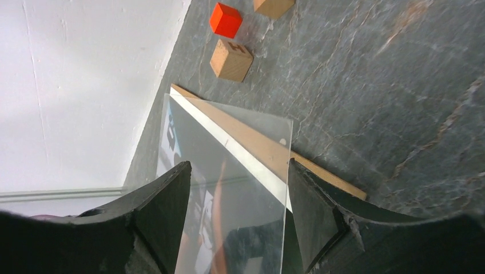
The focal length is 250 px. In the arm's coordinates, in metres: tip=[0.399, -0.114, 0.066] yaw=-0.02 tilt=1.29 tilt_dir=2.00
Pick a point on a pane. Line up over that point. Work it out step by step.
Pane: at (231, 244)
Going straight down, the gripper lands at: (304, 167)
Offset right in the image ≈ -0.104 m
Offset up in the image ≈ -0.075 m
Image right, in the arm's axes = (cos(yaw), sin(yaw)) = (cos(-0.02), sin(-0.02)) = (1.000, -0.020)
Image up, in the arm's axes = (-sin(yaw), cos(yaw)) = (0.020, 1.000)
Move = offset right * image right + offset up * image up = -0.104 * (1.000, -0.020) + (-0.075) * (0.020, 1.000) = (-0.105, -0.073) m
New position = tip + move = (0.399, -0.114) + (-0.105, -0.073) = (0.294, -0.187) m
Distance to move = sqrt((-0.105)^2 + (-0.073)^2) = 0.128 m
Lined up to begin with (within 0.02 m)? 0.128 >= 0.02, so no
